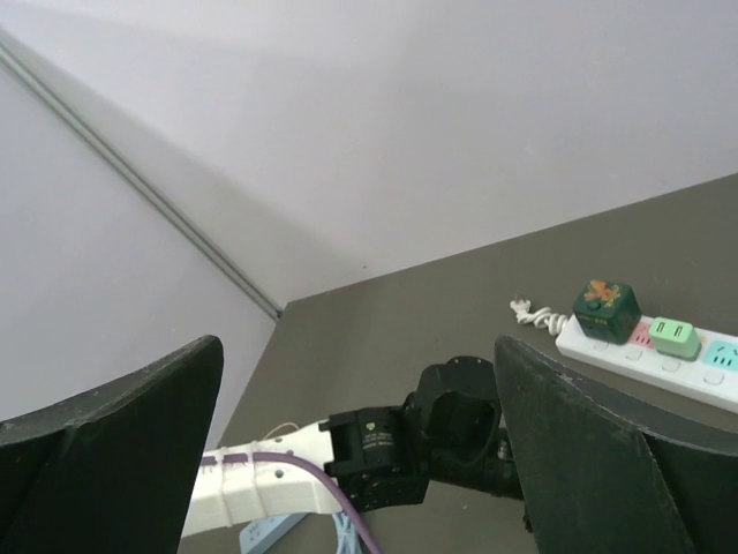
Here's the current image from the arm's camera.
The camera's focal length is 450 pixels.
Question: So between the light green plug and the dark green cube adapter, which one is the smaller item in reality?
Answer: The light green plug

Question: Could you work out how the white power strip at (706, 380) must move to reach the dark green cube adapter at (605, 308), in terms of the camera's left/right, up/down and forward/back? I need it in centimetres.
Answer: 7.6 cm left / 7.3 cm up / 6.3 cm forward

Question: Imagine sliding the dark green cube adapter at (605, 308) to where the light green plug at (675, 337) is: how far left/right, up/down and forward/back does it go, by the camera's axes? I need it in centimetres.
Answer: 4.6 cm right / 2.8 cm down / 5.8 cm back

